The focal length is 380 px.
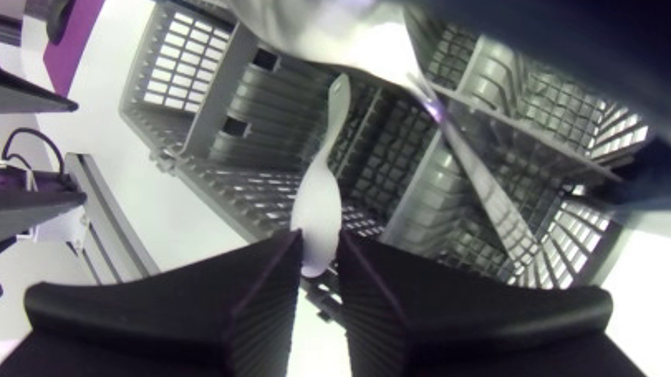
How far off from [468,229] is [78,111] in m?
0.539

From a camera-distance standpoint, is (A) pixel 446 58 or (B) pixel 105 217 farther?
(B) pixel 105 217

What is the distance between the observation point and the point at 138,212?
365 mm

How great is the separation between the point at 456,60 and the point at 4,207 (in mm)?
251

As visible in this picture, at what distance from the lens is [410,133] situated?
8.97 inches

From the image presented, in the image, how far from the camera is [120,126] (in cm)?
39.1

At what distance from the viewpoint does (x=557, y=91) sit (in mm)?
186

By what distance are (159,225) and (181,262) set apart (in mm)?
47

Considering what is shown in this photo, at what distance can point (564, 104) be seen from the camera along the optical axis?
0.185 meters

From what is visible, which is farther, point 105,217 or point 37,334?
point 105,217

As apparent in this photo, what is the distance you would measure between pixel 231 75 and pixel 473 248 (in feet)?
0.539

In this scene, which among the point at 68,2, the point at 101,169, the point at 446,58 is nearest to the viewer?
the point at 446,58

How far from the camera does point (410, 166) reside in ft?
0.750

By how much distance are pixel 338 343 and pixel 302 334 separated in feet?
0.098

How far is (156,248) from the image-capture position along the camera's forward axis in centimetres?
34.9

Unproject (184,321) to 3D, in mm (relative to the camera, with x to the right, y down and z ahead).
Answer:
(-18, 17, 41)

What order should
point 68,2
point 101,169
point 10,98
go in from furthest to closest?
point 68,2
point 101,169
point 10,98

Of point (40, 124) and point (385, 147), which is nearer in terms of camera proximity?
point (385, 147)

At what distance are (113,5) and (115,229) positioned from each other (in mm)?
329

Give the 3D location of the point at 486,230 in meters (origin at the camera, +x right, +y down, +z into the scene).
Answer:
(0.086, 0.026, 0.204)

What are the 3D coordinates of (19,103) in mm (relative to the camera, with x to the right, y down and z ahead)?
(-131, -30, 113)

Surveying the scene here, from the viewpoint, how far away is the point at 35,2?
0.648 metres

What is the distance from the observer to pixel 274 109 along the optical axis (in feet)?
0.679
